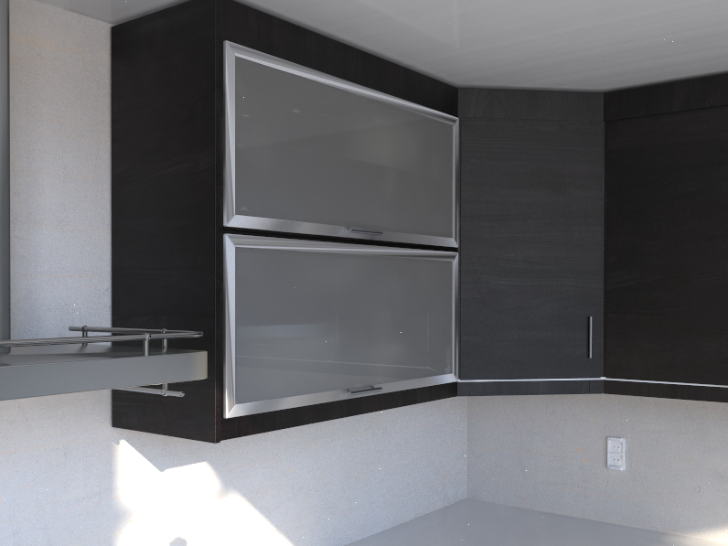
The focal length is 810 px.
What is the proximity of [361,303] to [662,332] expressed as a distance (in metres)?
0.92

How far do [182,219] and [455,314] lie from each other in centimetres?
94

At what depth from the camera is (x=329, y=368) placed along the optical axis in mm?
1907

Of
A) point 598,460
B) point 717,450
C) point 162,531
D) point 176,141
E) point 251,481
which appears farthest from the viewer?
point 598,460

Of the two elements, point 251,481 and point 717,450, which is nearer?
point 251,481

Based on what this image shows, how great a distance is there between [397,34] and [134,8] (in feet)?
1.96

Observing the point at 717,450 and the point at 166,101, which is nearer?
the point at 166,101

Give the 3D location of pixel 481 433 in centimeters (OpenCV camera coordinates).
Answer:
(44, 60, 305)

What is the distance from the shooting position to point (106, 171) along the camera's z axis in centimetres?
186

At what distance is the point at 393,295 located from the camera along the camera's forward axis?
6.93 ft

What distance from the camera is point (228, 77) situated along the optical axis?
5.48 feet

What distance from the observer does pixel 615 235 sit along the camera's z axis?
2404 mm

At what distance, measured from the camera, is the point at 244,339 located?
170 cm

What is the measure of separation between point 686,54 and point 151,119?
4.42 feet

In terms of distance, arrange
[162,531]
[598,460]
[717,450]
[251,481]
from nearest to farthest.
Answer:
[162,531] → [251,481] → [717,450] → [598,460]

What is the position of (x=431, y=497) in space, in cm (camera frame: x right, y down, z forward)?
(24, 81, 288)

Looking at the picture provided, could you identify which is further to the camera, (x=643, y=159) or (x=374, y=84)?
(x=643, y=159)

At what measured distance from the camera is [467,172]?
238 cm

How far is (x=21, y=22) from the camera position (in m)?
1.71

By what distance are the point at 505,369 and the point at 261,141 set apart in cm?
106

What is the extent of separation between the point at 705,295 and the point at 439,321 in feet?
2.44

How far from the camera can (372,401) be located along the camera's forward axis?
2.04 metres

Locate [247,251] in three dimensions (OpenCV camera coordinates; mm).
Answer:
(-244, -46, 1707)
